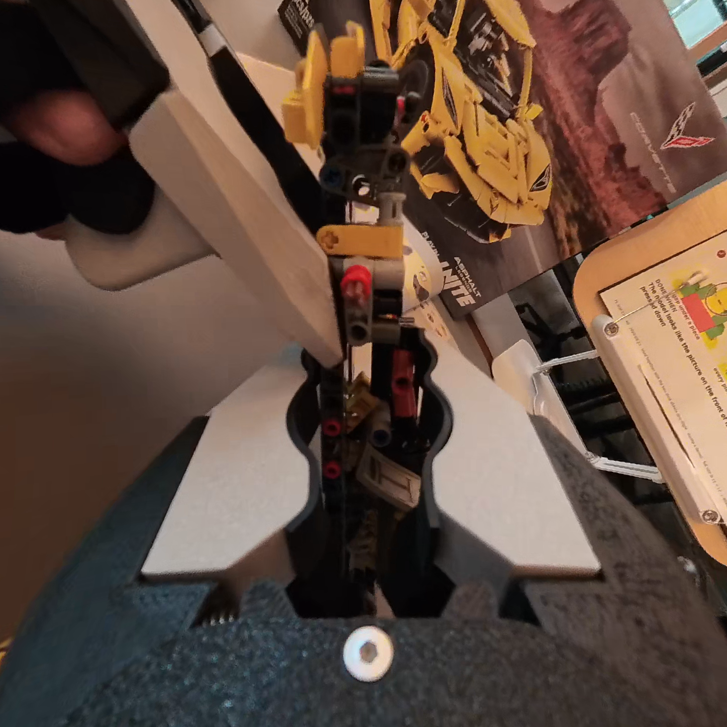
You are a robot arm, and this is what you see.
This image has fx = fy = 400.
Q1. Please tell me the depth of pixel (71,148) as seen from the camera.
A1. 88 mm.

Q2. Pixel (3,175) and pixel (400,688): which one is nearer to the camera?
A2. Pixel (400,688).

Q3. Find the distance between pixel (507,349) and the camera.
A3. 527 mm.

Q4. Give the depth of pixel (441,318) relative to the camera.
A4. 430 mm.

Q5. What distance is pixel (618,574) from the camera at?
A5. 60 mm.

Q6. please estimate depth for pixel (711,279)
A6. 360 mm.

